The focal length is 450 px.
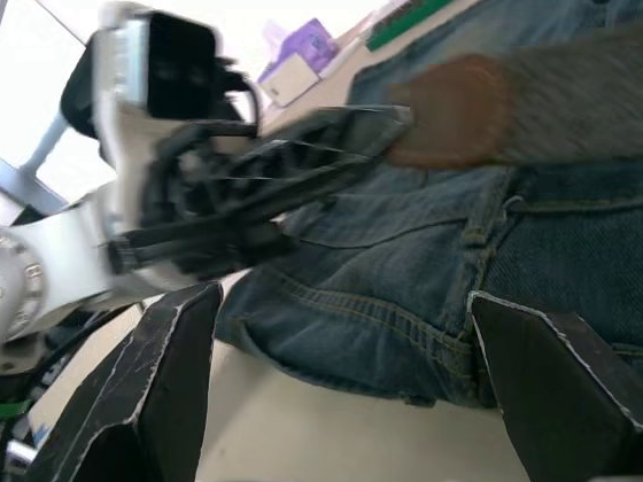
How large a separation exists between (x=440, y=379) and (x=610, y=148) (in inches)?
3.32

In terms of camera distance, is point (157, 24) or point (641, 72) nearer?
point (641, 72)

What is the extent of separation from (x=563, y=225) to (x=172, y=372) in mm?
128

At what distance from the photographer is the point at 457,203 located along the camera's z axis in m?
0.189

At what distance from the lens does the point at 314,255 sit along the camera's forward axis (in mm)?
286

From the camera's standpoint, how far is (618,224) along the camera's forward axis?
133mm

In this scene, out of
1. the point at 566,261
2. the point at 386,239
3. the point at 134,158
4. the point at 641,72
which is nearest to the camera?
the point at 641,72

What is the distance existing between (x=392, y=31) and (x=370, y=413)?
20.11 inches

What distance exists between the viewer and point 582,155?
11.5cm

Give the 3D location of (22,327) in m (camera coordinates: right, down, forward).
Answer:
(-0.139, 0.040, 0.205)

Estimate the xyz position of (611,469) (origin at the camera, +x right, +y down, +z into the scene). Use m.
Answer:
(0.040, 0.031, 0.061)

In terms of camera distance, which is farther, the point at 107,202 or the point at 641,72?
the point at 107,202

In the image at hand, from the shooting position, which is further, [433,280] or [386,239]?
[386,239]

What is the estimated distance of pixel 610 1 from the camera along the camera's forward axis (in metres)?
0.240

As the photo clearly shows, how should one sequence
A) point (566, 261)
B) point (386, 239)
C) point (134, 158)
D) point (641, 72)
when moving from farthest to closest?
point (386, 239) → point (134, 158) → point (566, 261) → point (641, 72)

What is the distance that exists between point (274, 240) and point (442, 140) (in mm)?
71

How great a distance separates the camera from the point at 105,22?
17.6 cm

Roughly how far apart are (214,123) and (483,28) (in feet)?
0.994

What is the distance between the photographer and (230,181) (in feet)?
0.528

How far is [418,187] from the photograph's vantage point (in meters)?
0.264

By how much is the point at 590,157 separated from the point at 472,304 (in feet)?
0.158

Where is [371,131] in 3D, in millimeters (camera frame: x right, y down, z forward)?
(15, -33, 138)

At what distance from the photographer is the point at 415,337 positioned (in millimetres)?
162
